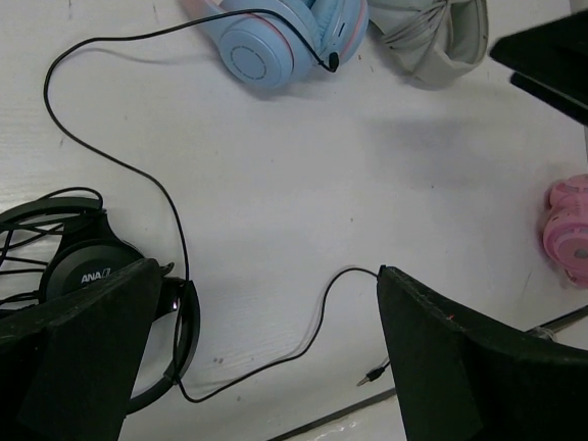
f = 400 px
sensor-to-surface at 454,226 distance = 51cm
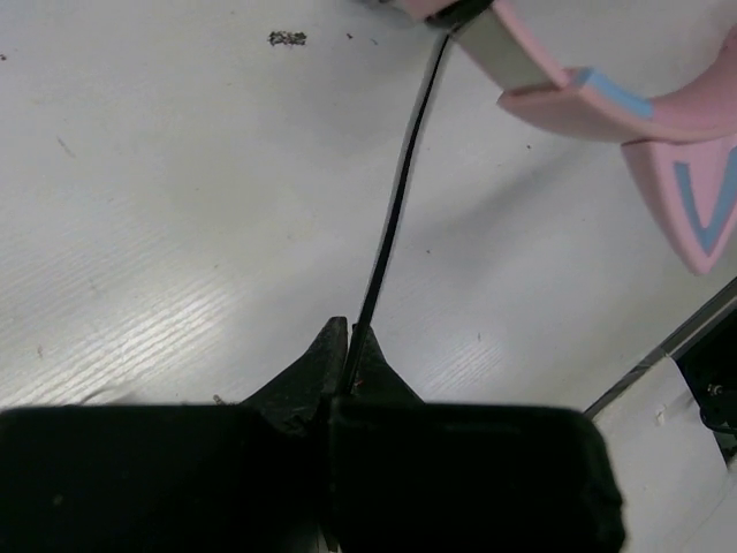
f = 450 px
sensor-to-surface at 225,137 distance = 32cm
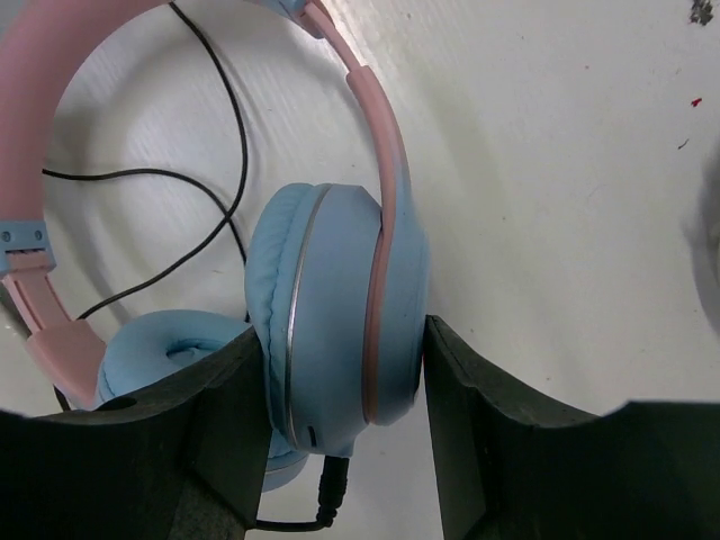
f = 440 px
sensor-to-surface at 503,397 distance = 8cm
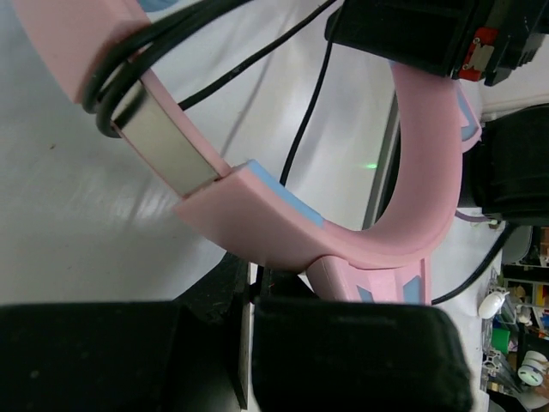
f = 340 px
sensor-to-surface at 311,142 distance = 24cm
